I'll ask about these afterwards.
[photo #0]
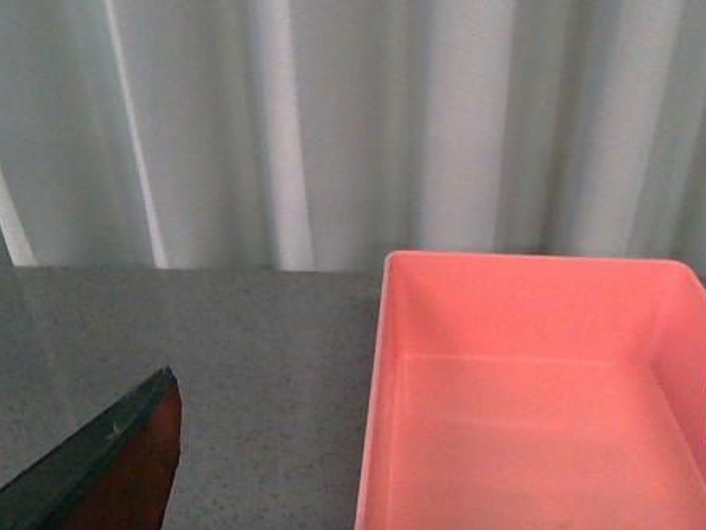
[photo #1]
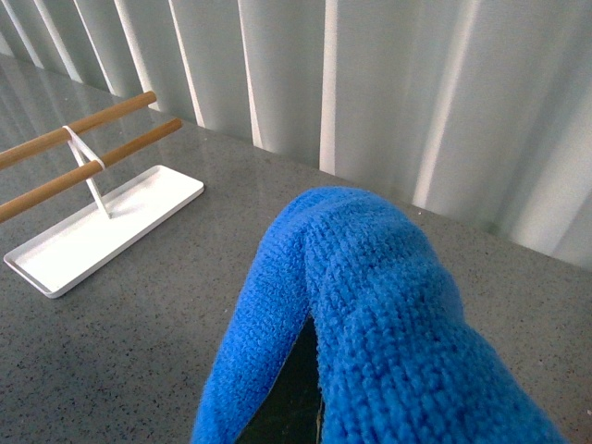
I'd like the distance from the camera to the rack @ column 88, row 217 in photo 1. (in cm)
50.5 cm
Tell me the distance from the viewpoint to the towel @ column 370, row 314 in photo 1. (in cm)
6.7 cm
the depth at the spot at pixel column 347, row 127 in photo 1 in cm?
53.2 cm
